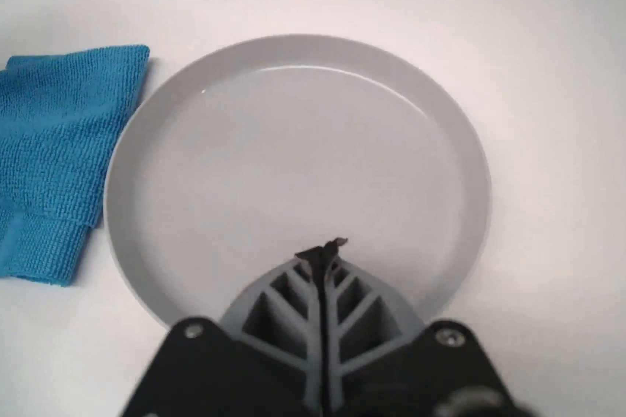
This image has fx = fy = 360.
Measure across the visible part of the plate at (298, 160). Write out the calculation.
Real size ~ 18.8 cm
Edges: (107, 183), (489, 173)
Apparent size = sqrt((489 - 107)**2 + (183 - 173)**2) = 382 px
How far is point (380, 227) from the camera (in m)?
0.177
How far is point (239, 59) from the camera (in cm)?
22.4
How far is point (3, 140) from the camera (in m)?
0.162
